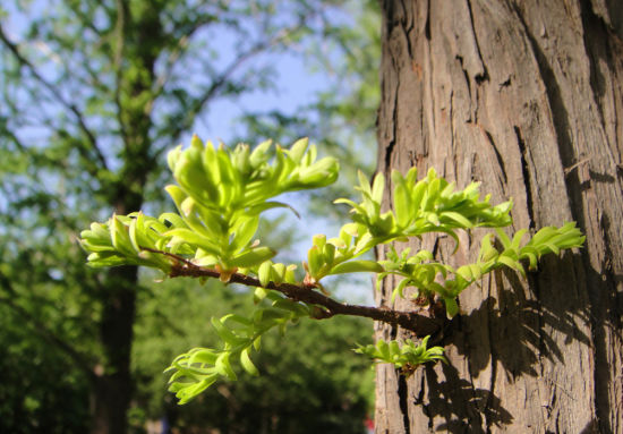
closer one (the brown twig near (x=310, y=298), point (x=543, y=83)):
the brown twig near (x=310, y=298)
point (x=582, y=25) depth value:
27.9 cm
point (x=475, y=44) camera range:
28.5 cm
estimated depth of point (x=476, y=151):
26.3 cm
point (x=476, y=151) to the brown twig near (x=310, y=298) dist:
10.3 cm
